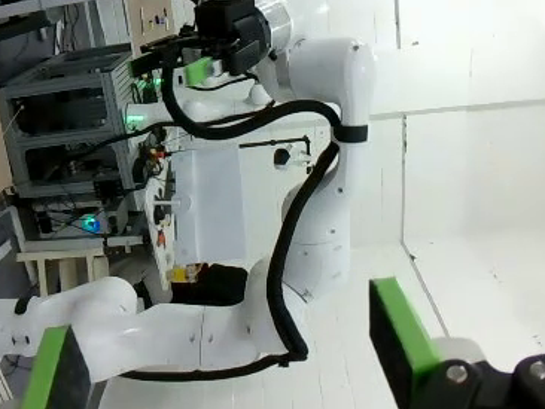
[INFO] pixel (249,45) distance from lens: 0.66 m
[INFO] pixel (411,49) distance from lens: 3.60 m
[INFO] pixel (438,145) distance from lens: 3.87 m
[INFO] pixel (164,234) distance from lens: 2.53 m
